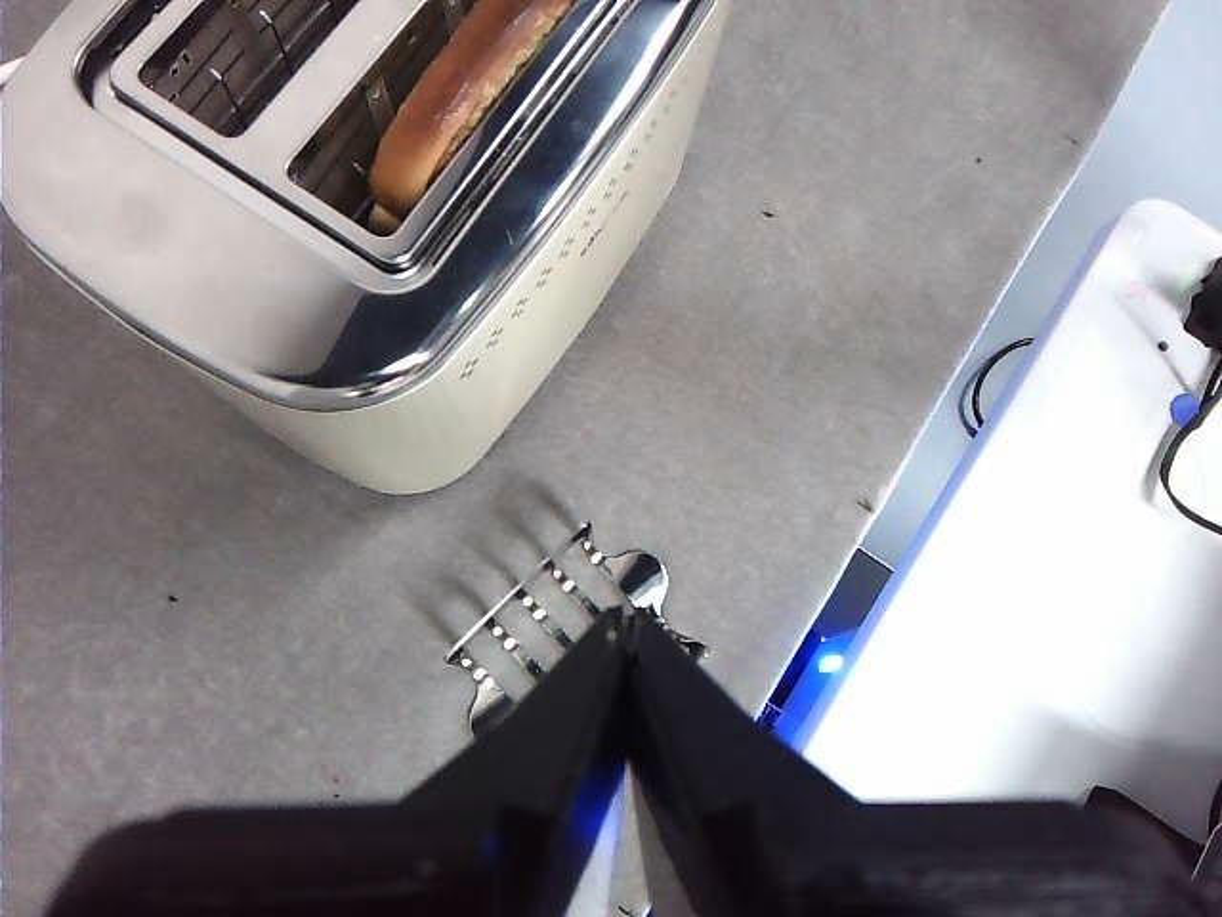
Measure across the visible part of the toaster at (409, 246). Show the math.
Actual span ≈ 23.6 cm
Edges: (31, 246), (634, 246)
Span in pixels = 634 - 31 = 603 px
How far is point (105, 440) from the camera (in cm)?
40.8
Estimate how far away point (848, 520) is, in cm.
43.6
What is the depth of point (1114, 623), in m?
0.437
